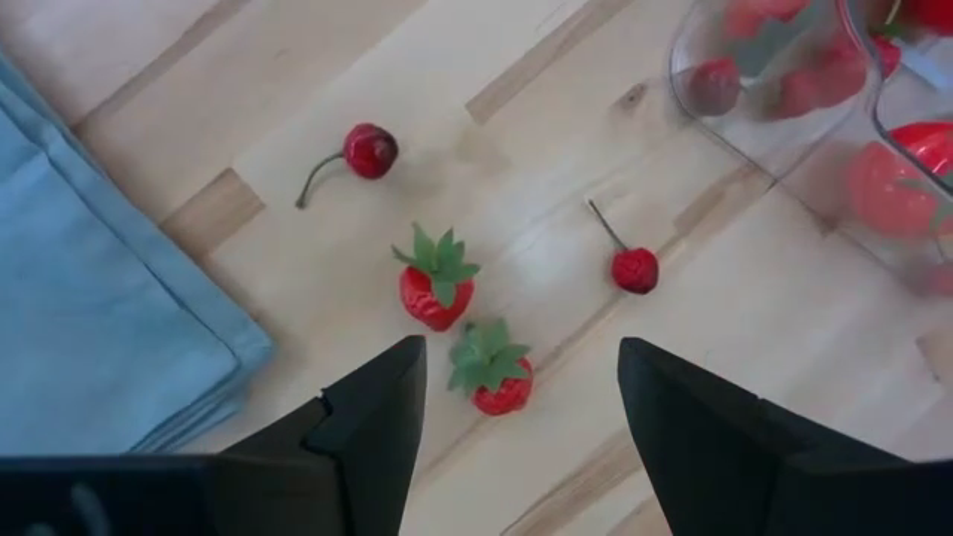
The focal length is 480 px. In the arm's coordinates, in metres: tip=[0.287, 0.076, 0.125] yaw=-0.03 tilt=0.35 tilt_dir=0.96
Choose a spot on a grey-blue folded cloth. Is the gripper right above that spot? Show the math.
Grey-blue folded cloth: pixel (103, 298)
Going straight down, the gripper lands at: (459, 304)
Gap right in the image ≈ -0.144 m
Gap up in the image ≈ 0.005 m
Image right, in the arm's axes = (cos(yaw), sin(yaw)) = (cos(-0.03), sin(-0.03)) = (1.000, -0.030)
Image up, in the arm's axes = (-sin(yaw), cos(yaw)) = (0.030, 1.000)
Move = gap right × image right + gap up × image up = -0.144 × (1.000, -0.030) + 0.005 × (0.030, 1.000) = (-0.144, 0.009) m
Target = tip + move = (0.287, 0.076) + (-0.144, 0.009) = (0.143, 0.085) m
Distance to move = √((-0.144)² + 0.009²) = 0.144 m
Lined up (within 0.02 m)? 0.144 ≥ 0.02, so no
